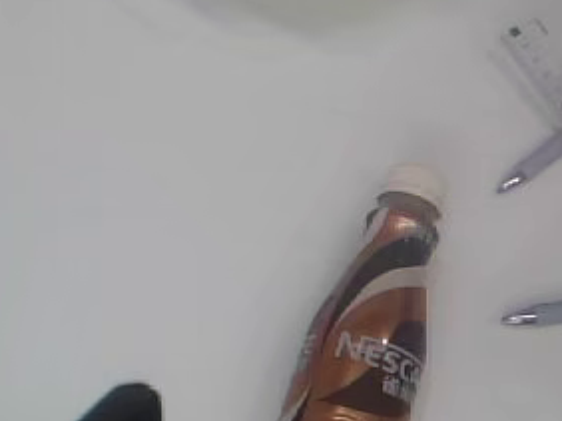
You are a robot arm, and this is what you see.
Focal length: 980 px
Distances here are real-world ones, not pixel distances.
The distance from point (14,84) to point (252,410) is 8.4 inches.
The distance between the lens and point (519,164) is 20.7 inches.
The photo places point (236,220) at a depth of 20.2 inches.
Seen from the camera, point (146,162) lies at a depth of 20.6 inches.
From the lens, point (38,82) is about 21.1 inches away.
